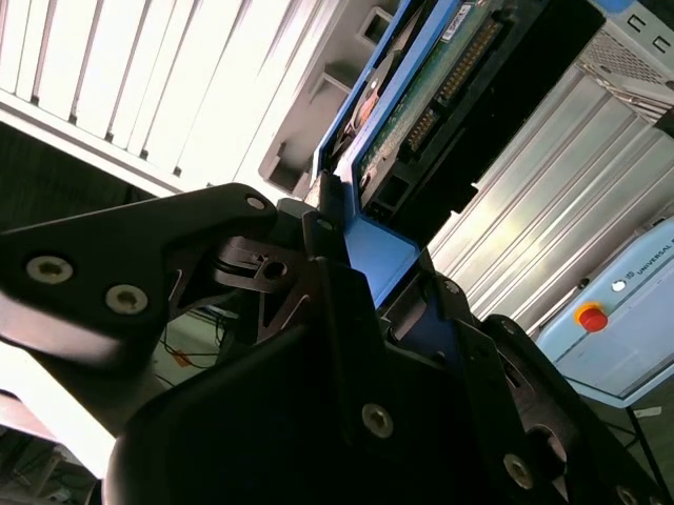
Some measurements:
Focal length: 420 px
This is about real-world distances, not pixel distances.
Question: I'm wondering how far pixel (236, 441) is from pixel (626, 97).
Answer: Approx. 471 mm

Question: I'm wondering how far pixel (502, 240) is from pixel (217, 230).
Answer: Approx. 483 mm

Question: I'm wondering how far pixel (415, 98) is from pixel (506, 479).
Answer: Approx. 107 mm

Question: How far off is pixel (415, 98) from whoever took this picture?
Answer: Approx. 132 mm

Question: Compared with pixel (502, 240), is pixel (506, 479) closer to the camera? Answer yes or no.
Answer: Yes

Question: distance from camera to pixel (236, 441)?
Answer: Approx. 59 mm

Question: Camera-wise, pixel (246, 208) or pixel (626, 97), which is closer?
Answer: Pixel (246, 208)

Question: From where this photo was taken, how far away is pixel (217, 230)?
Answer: Approx. 94 mm

